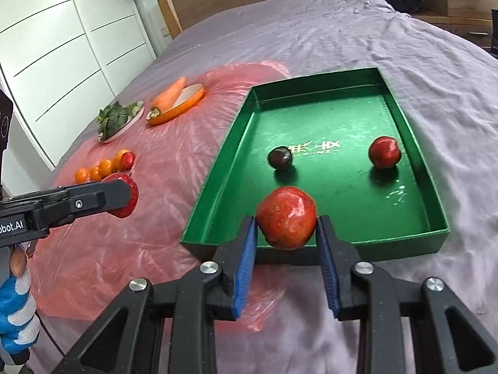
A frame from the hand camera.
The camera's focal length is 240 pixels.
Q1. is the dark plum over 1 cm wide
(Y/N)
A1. Y

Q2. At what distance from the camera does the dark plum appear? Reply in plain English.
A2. 26 cm from the camera.

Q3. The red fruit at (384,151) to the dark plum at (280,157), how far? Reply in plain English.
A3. Straight line: 11 cm.

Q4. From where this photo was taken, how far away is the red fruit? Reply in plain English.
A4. The depth is 22 cm.

